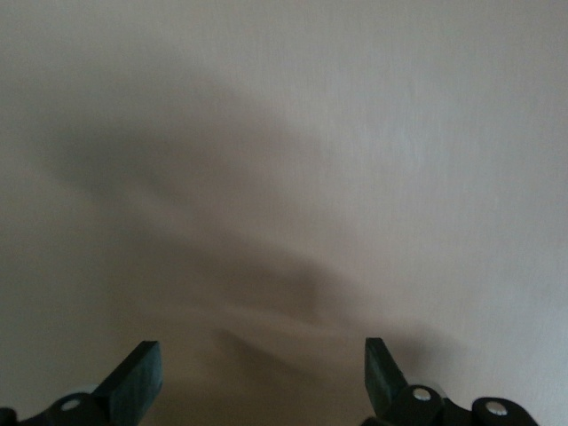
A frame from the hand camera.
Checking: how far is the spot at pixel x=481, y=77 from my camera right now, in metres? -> 0.151 metres
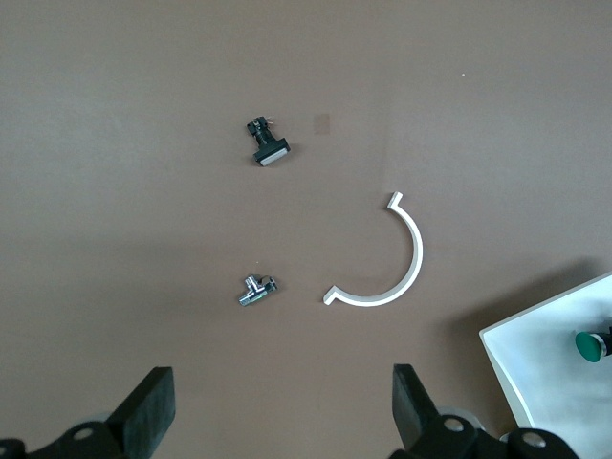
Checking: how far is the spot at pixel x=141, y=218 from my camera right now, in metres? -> 0.549 metres
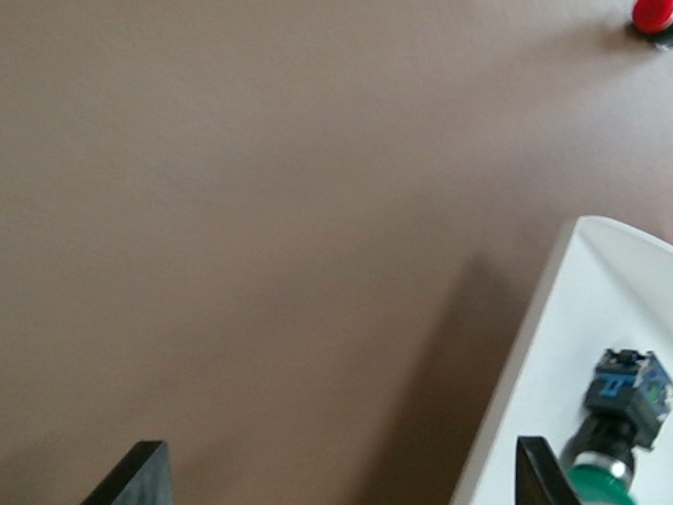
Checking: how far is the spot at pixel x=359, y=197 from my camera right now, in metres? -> 0.335 metres
